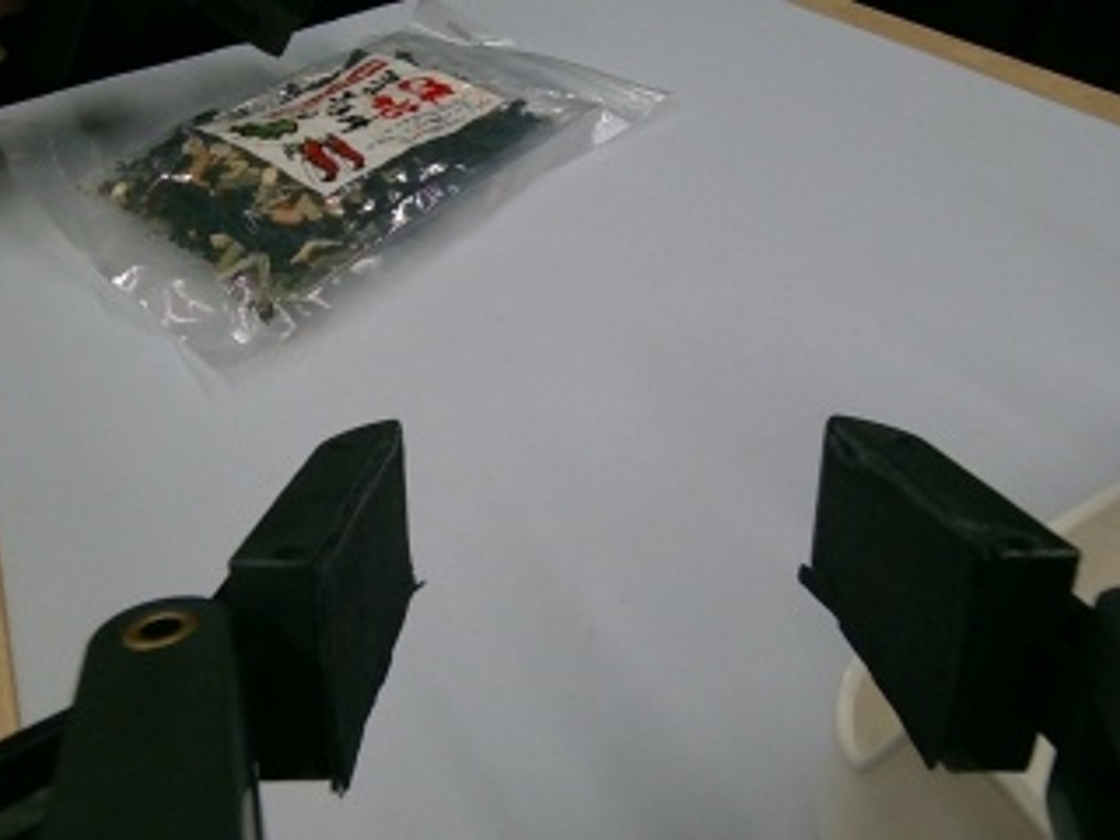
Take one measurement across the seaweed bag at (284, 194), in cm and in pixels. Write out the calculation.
Physical size ≈ 29.1 cm
Endpoints: (88, 253), (642, 87)
Size in the image = √((642 - 88)² + (253 - 87)²) = 578 px
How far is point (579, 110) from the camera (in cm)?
39.8
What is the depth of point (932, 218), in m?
0.328
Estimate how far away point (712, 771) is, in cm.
18.1
